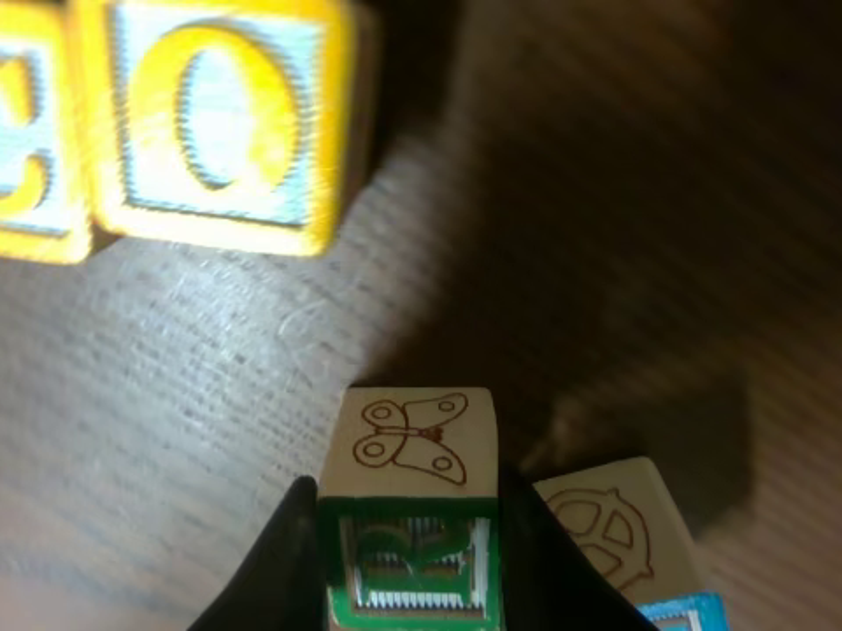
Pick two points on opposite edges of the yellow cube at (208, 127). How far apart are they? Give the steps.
Real size ≈ 3.0 cm
Edges: (86, 127), (349, 127)
Size in pixels = 349 - 86 = 263 px
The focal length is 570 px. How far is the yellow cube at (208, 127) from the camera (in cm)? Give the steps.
Depth = focal length * real size / size in pixels = 570 * 3.0 / 263 = 6.5 cm
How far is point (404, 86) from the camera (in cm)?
8.8
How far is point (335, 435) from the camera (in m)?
0.097
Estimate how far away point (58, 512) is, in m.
0.133
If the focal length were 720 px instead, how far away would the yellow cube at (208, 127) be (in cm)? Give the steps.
Depth = focal length * real size / size in pixels = 720 * 3.0 / 263 = 8.2 cm
